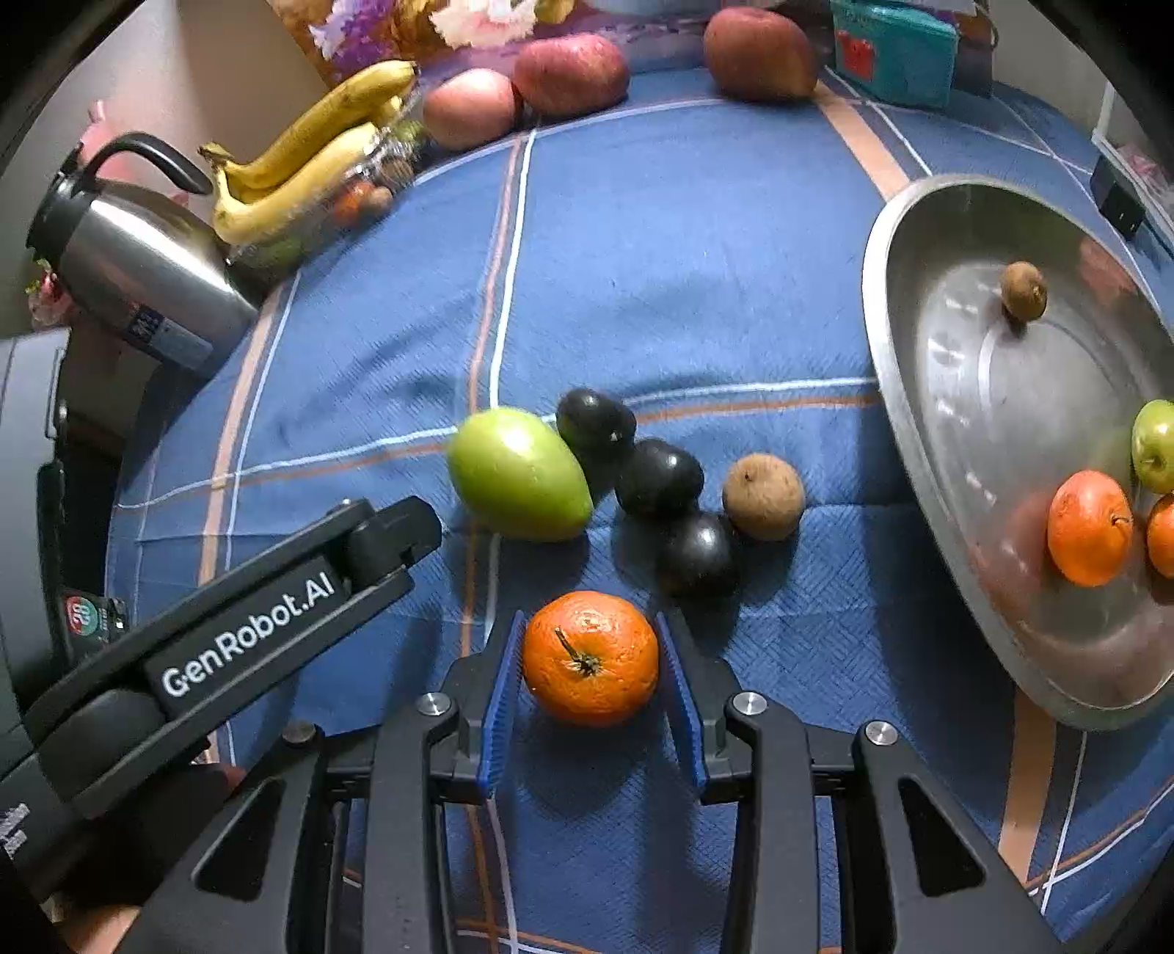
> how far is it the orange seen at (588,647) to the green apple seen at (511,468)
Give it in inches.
2.3in
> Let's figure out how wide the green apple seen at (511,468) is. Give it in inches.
1.5in
